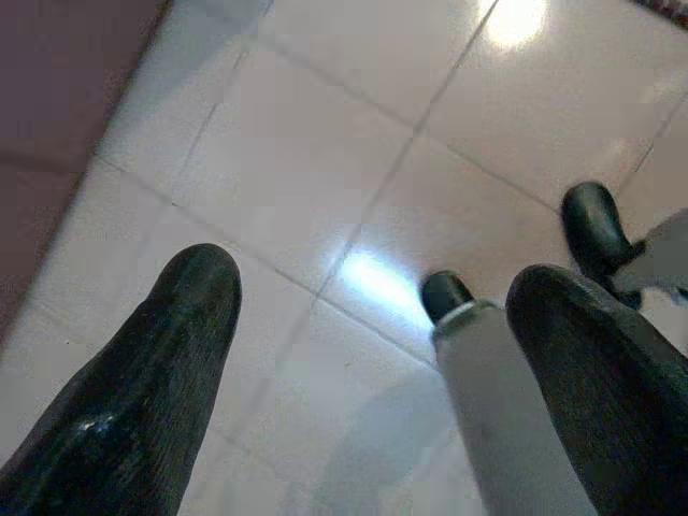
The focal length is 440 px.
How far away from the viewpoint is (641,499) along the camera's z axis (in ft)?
0.207

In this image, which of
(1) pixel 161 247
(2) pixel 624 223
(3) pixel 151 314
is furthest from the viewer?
(1) pixel 161 247

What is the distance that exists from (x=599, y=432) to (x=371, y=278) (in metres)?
0.602

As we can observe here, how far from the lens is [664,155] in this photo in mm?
604

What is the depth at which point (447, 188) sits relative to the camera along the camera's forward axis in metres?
0.643

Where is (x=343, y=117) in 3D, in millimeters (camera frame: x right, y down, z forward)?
(-6, -213, 649)

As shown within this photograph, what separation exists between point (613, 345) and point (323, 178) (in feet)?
2.021

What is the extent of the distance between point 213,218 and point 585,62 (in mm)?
599

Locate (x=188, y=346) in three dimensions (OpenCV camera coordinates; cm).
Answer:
(-2.6, 1.4, 7.1)

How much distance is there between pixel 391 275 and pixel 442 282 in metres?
0.077

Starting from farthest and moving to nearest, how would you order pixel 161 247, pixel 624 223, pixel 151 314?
pixel 161 247, pixel 624 223, pixel 151 314

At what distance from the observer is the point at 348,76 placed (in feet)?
2.107

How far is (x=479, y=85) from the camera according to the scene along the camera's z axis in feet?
2.034

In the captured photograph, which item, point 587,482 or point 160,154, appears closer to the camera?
point 587,482

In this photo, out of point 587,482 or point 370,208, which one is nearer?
point 587,482

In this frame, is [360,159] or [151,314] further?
[360,159]

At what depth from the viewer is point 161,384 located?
62 millimetres

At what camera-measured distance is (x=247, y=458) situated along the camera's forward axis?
738 millimetres

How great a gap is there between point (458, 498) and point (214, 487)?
0.419 meters

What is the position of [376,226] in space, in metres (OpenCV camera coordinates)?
(0.045, -0.050, 0.664)

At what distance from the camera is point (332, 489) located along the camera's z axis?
0.723 metres

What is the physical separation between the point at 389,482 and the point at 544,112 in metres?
0.623

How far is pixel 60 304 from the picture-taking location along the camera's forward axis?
2.500ft
